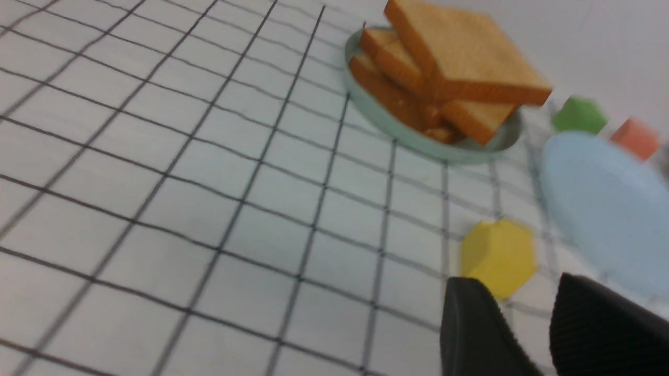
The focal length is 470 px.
**the point at column 385, row 353 or the point at column 654, row 273 nearer to camera**
the point at column 385, row 353

**farther from camera: the point at column 10, row 327 than the point at column 74, row 172?**
no

**In this picture, how far from the camera is the point at column 345, row 183?**
about 34.1 cm

